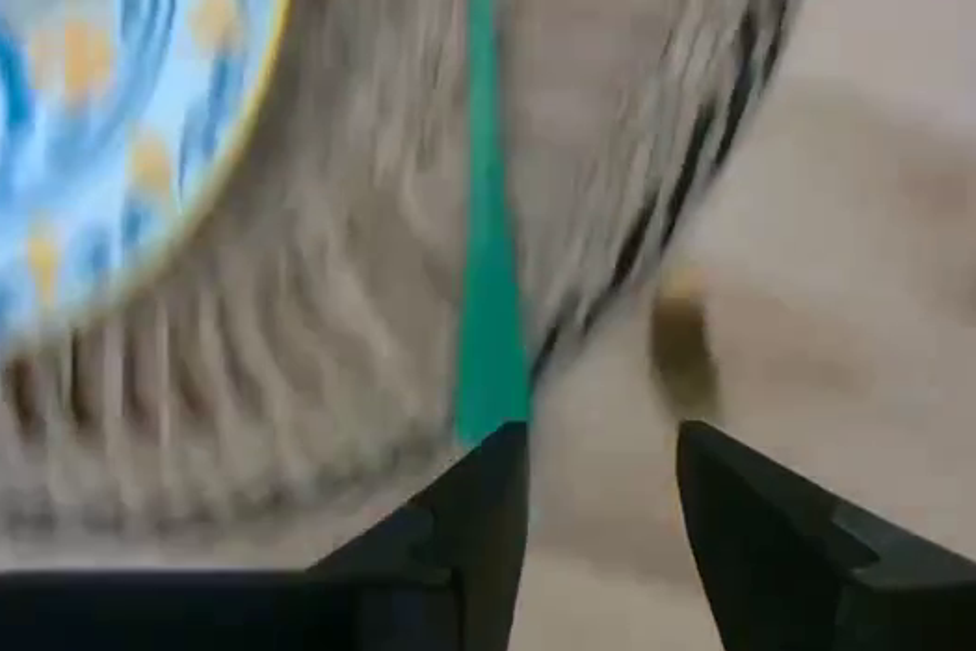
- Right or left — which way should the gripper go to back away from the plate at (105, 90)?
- right
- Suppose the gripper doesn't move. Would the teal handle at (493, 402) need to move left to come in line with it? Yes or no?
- no
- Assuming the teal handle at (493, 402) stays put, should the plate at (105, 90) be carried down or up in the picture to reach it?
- down
